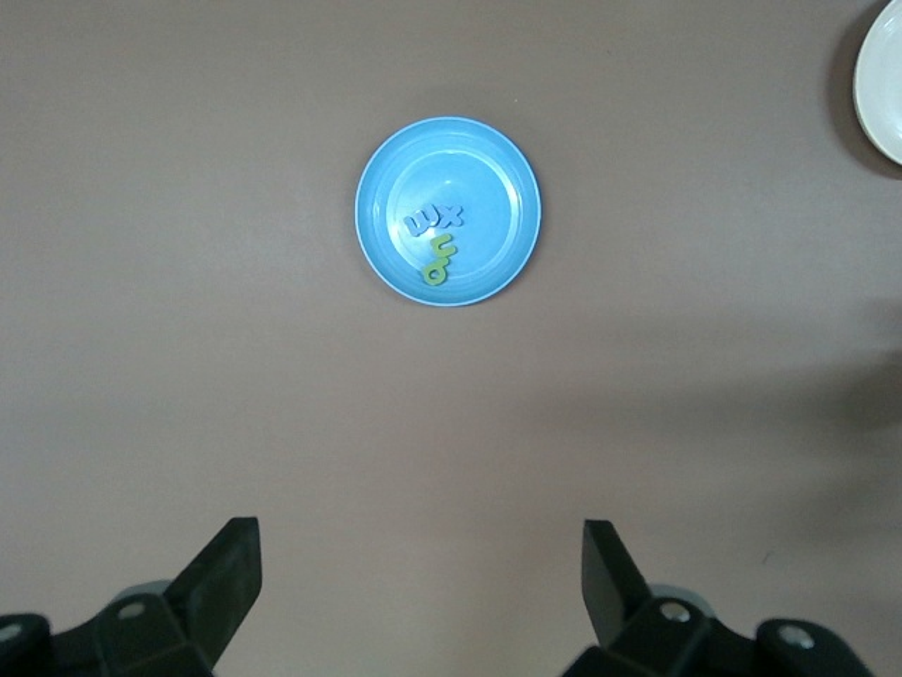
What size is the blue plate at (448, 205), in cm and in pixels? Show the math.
Real size ≈ 19.7 cm
Opposite edges: (448, 117), (448, 305)
Size in the image = 305 − 117 = 188 px
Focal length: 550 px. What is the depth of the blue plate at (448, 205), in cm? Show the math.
Distance from the camera = focal length × real size ÷ size in the image = 550 × 19.7 ÷ 188 = 57.6 cm
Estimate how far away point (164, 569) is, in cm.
67.3
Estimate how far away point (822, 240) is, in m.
0.593
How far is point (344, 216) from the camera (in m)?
0.610
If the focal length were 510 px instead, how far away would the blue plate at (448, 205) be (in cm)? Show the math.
Distance from the camera = focal length × real size ÷ size in the image = 510 × 19.7 ÷ 188 = 53.4 cm
